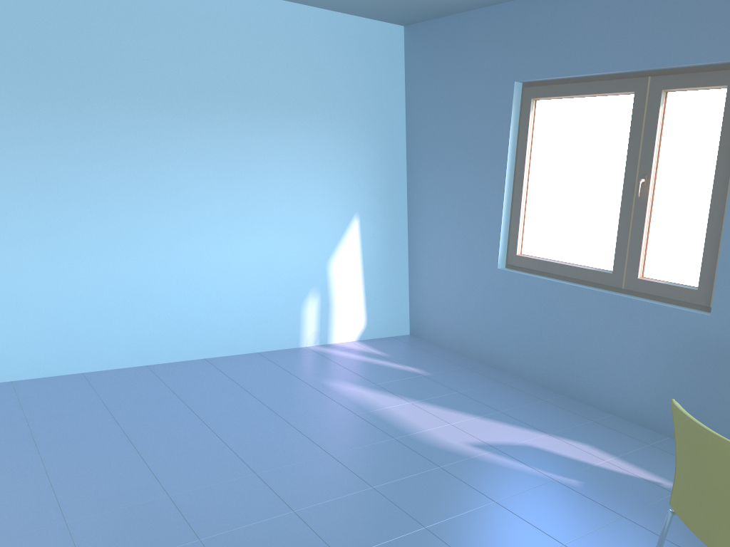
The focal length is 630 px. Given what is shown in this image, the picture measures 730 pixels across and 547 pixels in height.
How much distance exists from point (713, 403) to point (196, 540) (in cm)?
260

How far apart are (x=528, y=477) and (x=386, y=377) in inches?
56.5

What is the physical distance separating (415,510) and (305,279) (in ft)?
7.84

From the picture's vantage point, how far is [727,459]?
1730 mm

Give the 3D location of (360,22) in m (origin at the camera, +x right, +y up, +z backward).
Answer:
(-0.04, 1.94, -4.88)

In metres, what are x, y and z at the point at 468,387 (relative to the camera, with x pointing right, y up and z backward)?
(0.67, -0.74, -4.07)

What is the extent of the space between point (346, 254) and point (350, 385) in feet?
4.07

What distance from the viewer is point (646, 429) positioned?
3.55m

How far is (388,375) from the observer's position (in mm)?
4219

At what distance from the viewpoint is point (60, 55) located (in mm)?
3697

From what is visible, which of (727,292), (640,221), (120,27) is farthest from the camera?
(120,27)

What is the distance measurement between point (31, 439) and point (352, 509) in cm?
163

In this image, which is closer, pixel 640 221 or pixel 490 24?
pixel 640 221

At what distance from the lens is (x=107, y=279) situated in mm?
3939

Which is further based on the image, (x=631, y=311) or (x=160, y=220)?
(x=160, y=220)

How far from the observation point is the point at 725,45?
3107mm

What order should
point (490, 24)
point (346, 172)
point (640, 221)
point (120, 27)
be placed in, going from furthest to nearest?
point (346, 172) → point (490, 24) → point (120, 27) → point (640, 221)

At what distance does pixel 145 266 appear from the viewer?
4.05 metres

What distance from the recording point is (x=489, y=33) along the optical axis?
437cm

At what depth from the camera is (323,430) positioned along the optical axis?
130 inches

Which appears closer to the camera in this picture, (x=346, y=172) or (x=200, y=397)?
(x=200, y=397)

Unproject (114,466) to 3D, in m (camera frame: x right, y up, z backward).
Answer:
(-1.12, -0.86, -2.81)

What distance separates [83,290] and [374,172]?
231 cm
